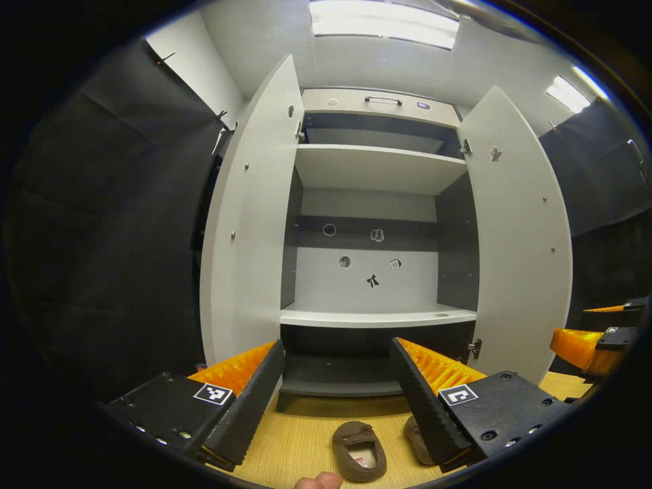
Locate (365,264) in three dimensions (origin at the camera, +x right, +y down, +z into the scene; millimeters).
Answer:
(139, 80, 748)

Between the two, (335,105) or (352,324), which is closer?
(352,324)

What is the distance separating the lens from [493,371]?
0.27 meters

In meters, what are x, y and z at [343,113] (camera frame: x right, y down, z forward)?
(0.049, -0.496, 0.598)

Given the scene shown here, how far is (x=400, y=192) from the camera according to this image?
2.485 ft

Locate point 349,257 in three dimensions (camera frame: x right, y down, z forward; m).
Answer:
(0.081, 0.050, 0.754)

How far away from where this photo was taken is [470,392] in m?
0.06

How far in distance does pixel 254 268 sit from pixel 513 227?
0.48 m

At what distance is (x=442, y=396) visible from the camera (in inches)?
2.39

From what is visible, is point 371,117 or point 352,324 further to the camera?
point 371,117

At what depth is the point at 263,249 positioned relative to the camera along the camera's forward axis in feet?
1.17

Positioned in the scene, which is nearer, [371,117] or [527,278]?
[527,278]

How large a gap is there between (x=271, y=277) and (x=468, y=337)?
50.2 centimetres

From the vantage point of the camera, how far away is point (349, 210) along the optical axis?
0.77 metres

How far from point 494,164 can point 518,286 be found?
0.31m

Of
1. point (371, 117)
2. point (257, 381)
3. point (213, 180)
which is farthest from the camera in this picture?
point (371, 117)

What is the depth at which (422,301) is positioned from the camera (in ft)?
2.37

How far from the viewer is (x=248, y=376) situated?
9.7 cm

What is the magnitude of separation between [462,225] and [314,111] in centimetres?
63.1

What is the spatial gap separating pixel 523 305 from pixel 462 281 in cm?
27.2

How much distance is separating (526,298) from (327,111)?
797 millimetres

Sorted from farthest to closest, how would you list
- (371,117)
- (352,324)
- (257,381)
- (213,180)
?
(371,117) → (352,324) → (213,180) → (257,381)

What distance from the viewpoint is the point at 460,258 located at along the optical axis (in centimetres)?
54.4
